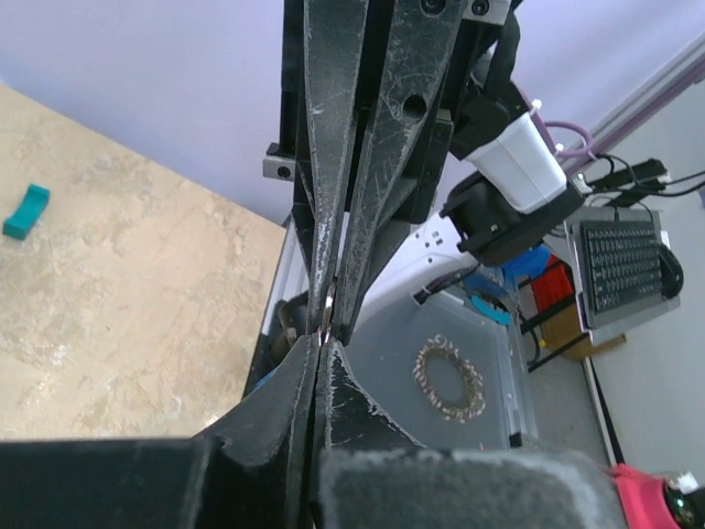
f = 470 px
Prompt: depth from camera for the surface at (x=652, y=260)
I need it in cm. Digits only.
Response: 83.2

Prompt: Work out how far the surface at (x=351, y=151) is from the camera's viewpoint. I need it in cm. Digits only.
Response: 16.0

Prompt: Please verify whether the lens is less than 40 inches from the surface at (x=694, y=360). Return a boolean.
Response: false

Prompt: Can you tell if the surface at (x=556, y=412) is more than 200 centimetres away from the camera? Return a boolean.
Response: true

